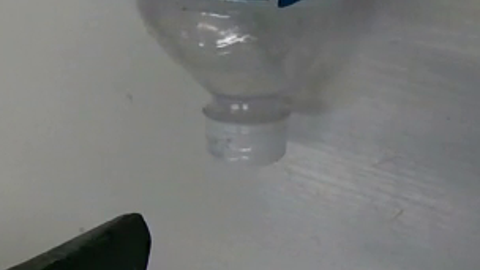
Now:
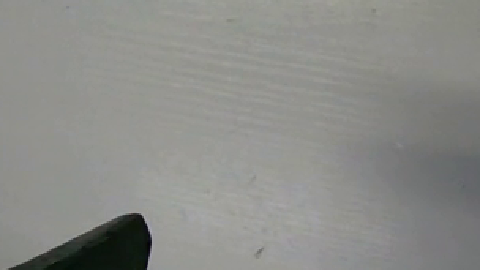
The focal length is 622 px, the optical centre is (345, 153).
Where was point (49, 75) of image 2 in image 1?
[187, 82]
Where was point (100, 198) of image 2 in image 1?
[229, 214]
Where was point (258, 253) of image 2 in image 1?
out of view
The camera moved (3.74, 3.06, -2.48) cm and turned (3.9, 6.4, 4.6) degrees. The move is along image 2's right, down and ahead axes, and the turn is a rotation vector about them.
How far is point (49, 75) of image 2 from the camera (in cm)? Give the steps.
In image 1: (187, 82)
Lens distortion: small
Corrected for the turn = (187, 82) rotated by (-3.9, -6.4, -4.6) degrees = (108, 139)
Disparity in y = 139 - 75 = 64 px
Pixels from centre = 139 - 153 = -14 px
Depth = (focal length · move down - pixels from centre · move ahead) / disparity = (622 · 3.06 - (-14) · (-2.48)) / 64 = (1903.32 - 34.72) / 64 = 1868.6 / 64 = 29.2 cm
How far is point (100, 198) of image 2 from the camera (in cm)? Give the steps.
In image 1: (229, 214)
Lens distortion: small
Corrected for the turn = (229, 214) rotated by (-3.9, -6.4, -4.6) degrees = (161, 272)
Disparity in y = 272 - 198 = 74 px
Pixels from centre = 272 - 153 = 119 px
Depth = (focal length · move down - pixels from centre · move ahead) / disparity = (622 · 3.06 - 119 · (-2.48)) / 74 = (1903.32 - (-295.12)) / 74 = 2198.44 / 74 = 29.7 cm
